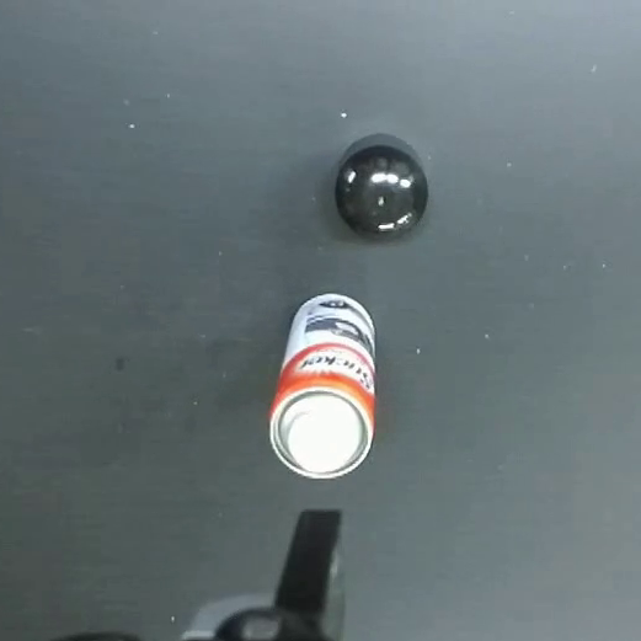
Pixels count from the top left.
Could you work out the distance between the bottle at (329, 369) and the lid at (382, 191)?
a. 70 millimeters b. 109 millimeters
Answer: b. 109 millimeters
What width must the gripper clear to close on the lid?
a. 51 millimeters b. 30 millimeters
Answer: a. 51 millimeters
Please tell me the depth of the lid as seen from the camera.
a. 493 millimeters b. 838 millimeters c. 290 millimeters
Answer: a. 493 millimeters
